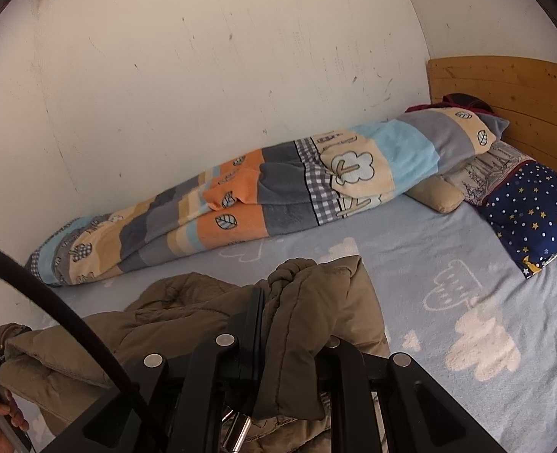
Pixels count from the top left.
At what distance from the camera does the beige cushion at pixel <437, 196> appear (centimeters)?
roughly 47 cm
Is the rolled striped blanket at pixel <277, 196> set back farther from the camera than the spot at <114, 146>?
no
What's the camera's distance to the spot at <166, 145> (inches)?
roughly 36 in
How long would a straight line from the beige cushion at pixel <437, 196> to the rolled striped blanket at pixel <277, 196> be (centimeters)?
roughly 39 cm
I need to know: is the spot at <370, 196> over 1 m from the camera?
no
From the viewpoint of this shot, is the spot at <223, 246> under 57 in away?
yes
